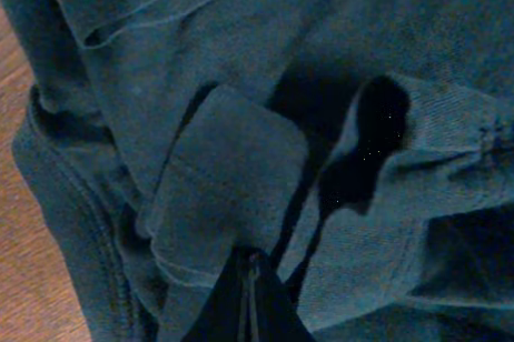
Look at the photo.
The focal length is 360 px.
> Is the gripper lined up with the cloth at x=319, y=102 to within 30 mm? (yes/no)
No.
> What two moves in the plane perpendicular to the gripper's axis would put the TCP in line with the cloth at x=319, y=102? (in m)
0.020 m right / 0.036 m up.
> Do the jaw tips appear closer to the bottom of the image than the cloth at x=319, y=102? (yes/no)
Yes.
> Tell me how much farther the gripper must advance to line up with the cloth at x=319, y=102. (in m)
0.031 m.
